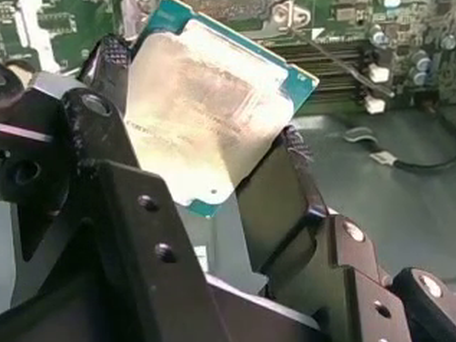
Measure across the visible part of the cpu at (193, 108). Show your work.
Physical size ≈ 3.9 cm
Edges: (130, 72), (266, 151)
Size in the image = sqrt((266 - 130)^2 + (151 - 72)^2) = 157 px
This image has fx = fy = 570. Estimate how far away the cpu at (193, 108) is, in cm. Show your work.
Depth = focal length * physical size / size in the image = 570 * 3.9 / 157 = 14.2 cm
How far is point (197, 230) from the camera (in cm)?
27.4
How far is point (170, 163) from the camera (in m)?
0.146
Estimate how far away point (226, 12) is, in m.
0.301
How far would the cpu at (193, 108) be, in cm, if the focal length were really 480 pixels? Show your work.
Depth = focal length * physical size / size in the image = 480 * 3.9 / 157 = 11.9 cm
